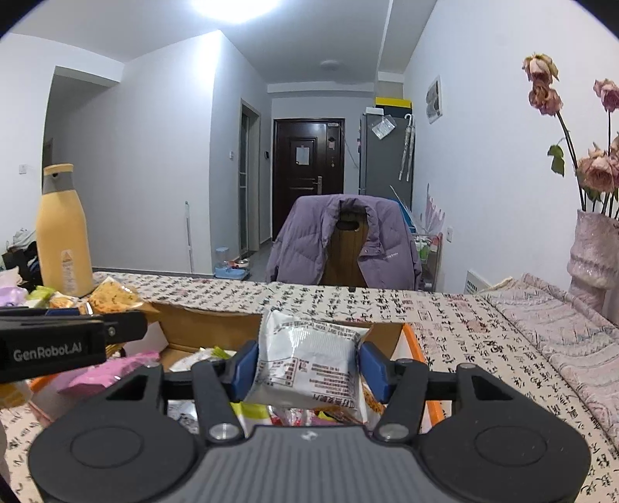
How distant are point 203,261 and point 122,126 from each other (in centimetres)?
189.0

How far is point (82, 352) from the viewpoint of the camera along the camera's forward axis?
0.09 m

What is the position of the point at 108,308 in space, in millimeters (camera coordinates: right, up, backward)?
(-132, -19, -153)

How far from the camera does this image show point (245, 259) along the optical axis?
344.8cm

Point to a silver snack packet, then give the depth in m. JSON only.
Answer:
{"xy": [309, 363], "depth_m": 0.130}

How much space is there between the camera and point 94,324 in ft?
0.30

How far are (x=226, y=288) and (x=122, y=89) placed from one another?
11.139ft

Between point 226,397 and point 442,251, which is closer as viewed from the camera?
point 226,397

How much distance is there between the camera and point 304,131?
4264 millimetres

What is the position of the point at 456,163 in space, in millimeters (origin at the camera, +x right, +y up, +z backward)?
(903, 716, -1512)

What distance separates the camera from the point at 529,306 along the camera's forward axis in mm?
482

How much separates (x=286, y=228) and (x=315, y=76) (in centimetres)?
364.2

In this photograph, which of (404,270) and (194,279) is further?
(404,270)

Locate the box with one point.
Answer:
(417, 354)

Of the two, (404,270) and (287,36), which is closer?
(404,270)

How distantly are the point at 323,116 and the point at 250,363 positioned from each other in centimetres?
482.4

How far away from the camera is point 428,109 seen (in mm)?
1939

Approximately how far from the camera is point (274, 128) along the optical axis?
14.076 ft

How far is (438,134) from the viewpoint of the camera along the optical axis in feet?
5.94
